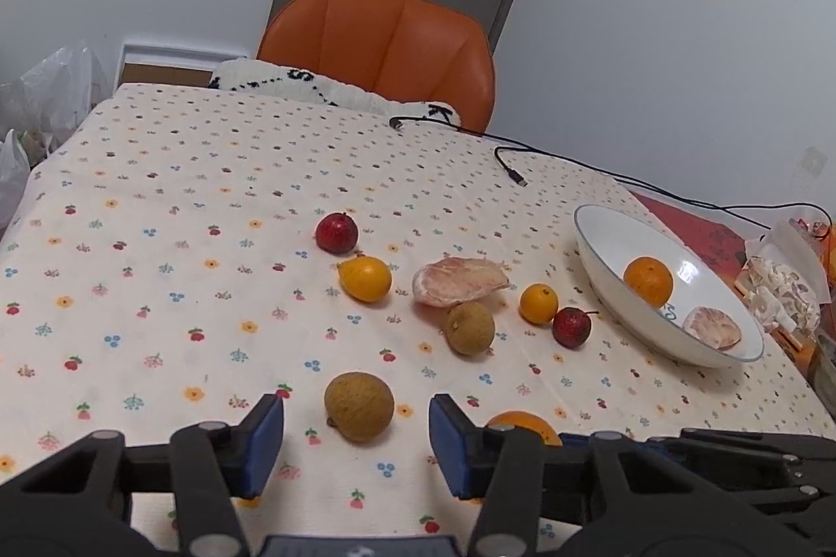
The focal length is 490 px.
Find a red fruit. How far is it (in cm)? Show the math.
Pixel: (336, 231)
Opposite edges: (315, 233), (357, 233)
Size in the image = 357 − 315 = 42 px
Actual size ≈ 2.6 cm
Distance = focal length × actual size ÷ size in the image = 490 × 2.6 ÷ 42 = 30.3 cm
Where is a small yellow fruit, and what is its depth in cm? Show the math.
Pixel: (365, 275)
Opposite edges: (343, 287), (389, 270)
Size in the image = √((389 − 343)² + (287 − 270)²) = 49 px
Actual size ≈ 2.6 cm
Distance = focal length × actual size ÷ size in the image = 490 × 2.6 ÷ 49 = 26.0 cm
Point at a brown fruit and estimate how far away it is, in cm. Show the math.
Pixel: (357, 400)
Opposite edges: (330, 382), (386, 427)
Size in the image = √((386 − 330)² + (427 − 382)²) = 72 px
Actual size ≈ 2.8 cm
Distance = focal length × actual size ÷ size in the image = 490 × 2.8 ÷ 72 = 19.1 cm
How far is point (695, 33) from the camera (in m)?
0.937
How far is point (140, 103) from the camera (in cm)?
41.7
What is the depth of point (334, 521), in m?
0.160
